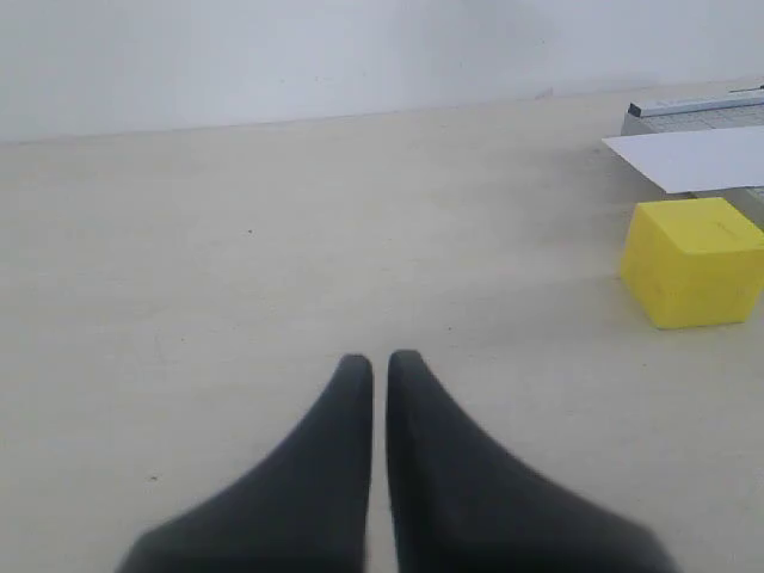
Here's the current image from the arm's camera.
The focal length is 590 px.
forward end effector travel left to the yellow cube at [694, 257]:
22.1 cm
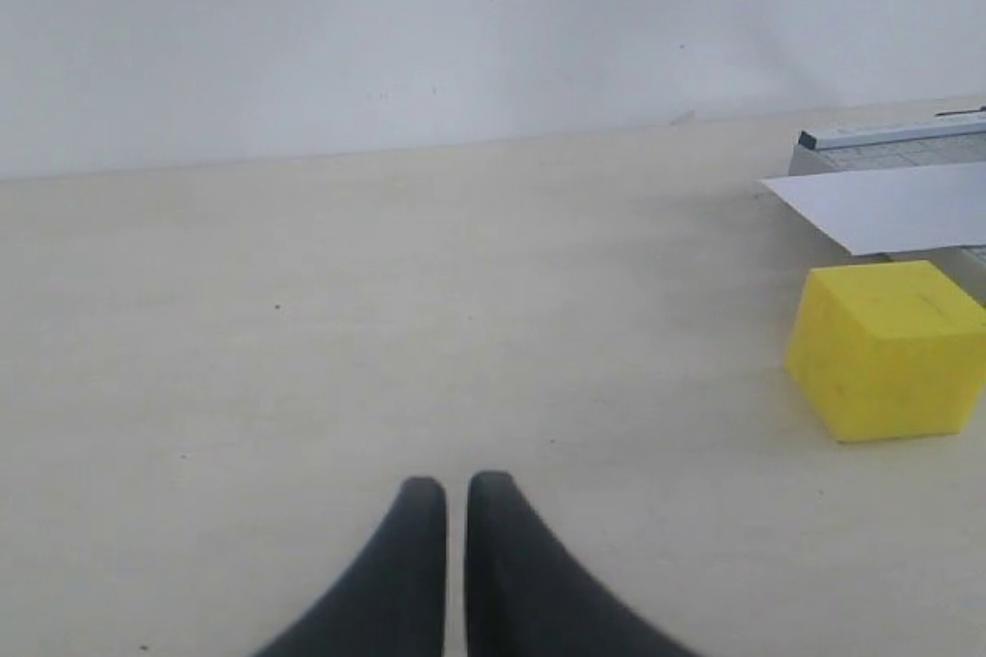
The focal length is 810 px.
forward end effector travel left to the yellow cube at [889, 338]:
22.1 cm
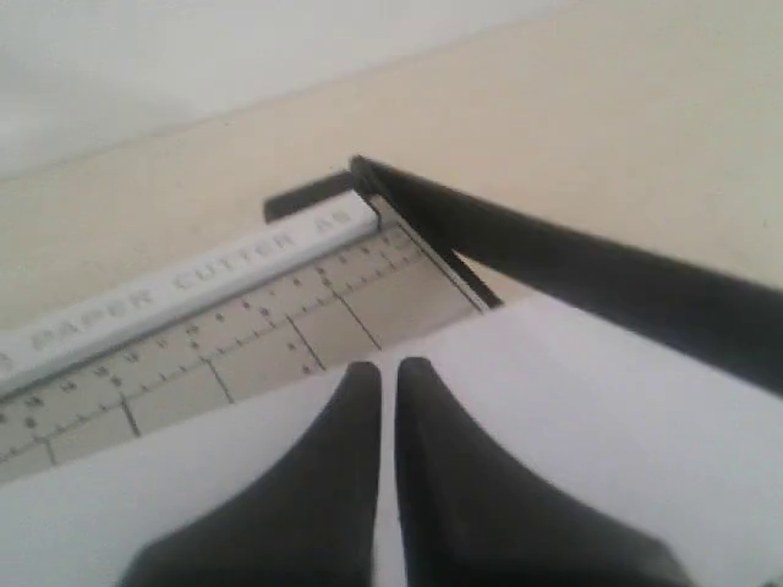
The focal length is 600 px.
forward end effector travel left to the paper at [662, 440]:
6.1 cm
